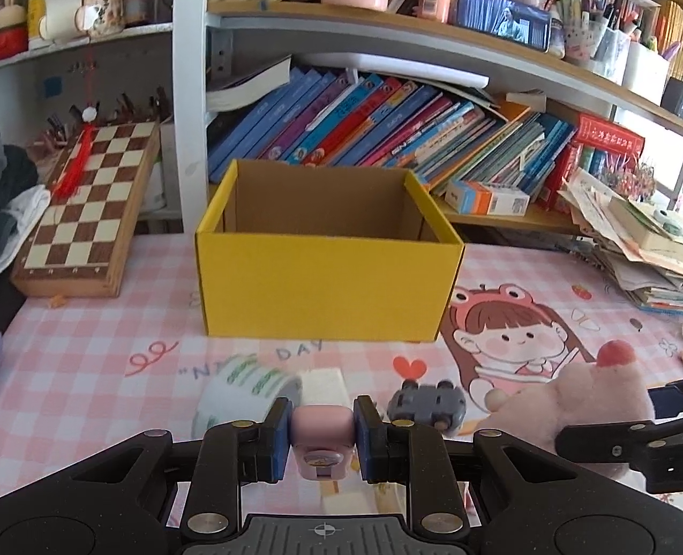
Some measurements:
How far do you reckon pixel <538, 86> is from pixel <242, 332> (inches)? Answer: About 31.7 inches, straight-line.
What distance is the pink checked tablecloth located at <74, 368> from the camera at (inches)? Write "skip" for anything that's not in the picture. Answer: Around 12.7 inches.
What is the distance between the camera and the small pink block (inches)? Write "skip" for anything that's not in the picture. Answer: Depth: 4.9 inches.
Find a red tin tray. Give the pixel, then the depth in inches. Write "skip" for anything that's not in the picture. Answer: skip
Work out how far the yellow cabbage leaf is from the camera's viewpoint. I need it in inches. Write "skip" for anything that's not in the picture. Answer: skip
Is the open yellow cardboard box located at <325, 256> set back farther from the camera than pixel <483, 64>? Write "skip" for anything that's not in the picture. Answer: no
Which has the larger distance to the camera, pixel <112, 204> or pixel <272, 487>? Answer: The more distant is pixel <112, 204>.
